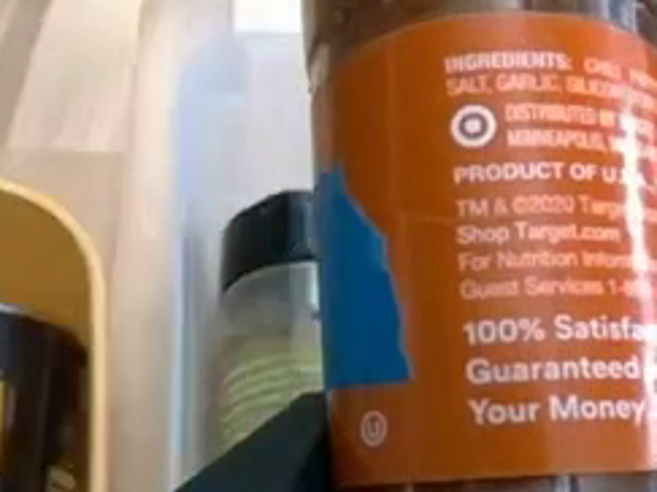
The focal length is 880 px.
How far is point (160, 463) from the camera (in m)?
0.223
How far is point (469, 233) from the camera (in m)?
0.085
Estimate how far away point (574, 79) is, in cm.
8.9
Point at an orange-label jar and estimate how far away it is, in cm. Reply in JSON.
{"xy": [512, 309], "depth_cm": 8.2}
